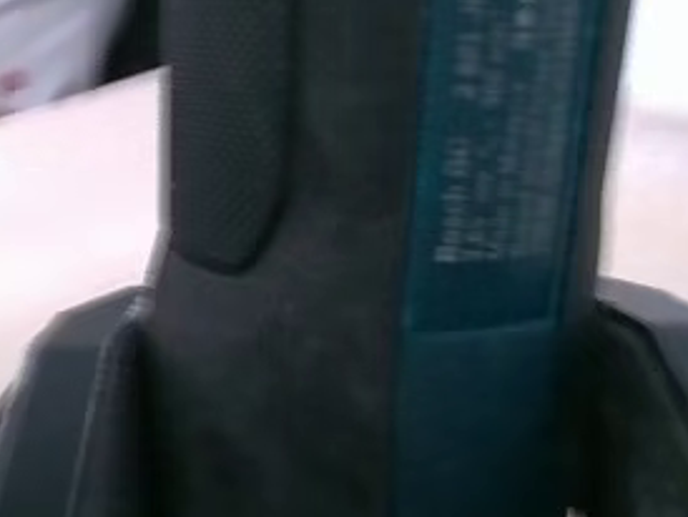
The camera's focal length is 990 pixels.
The camera sees the spot at pixel (435, 340) at a depth of 7.1 centimetres.
The spot at pixel (184, 385) is at a depth of 7.6 centimetres.
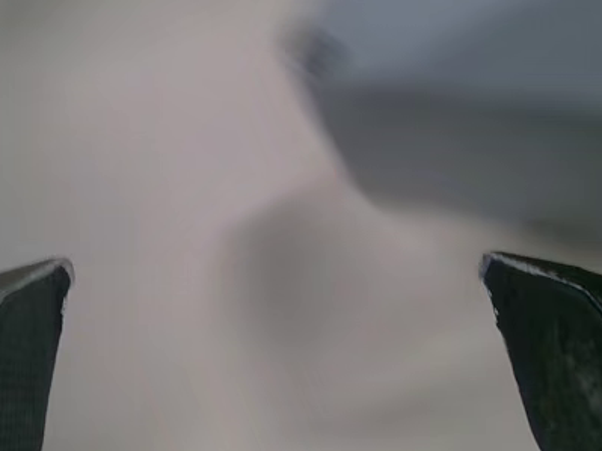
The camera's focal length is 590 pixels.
The camera sees the spot at pixel (61, 272) at a depth of 9.6 centimetres.
The spot at pixel (349, 14) is at a depth of 11.0 centimetres.
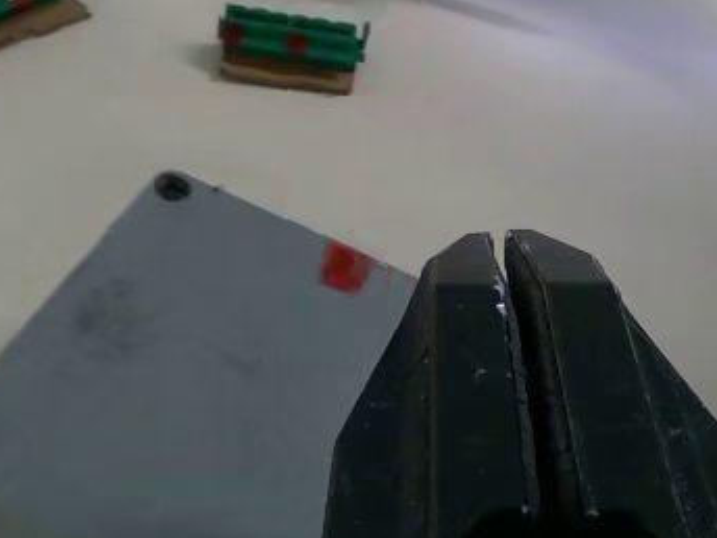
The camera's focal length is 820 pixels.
The camera sees the spot at pixel (274, 418) at a depth of 13.8 centimetres.
The spot at pixel (126, 311) is at a depth of 14.6 centimetres.
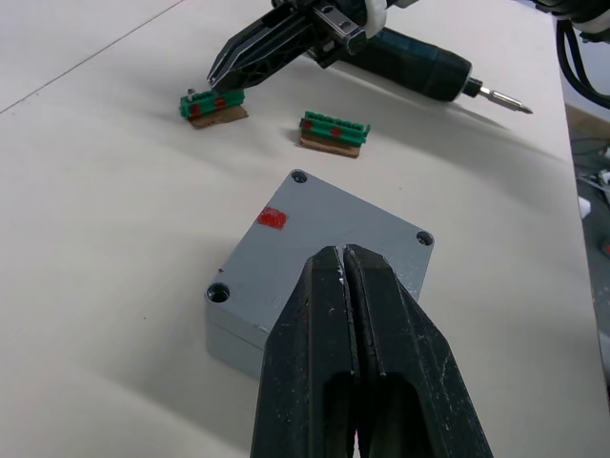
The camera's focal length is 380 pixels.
The camera sees the spot at pixel (559, 238) at a depth of 27.6 centimetres.
The spot at pixel (237, 357) is at a depth of 14.9 centimetres.
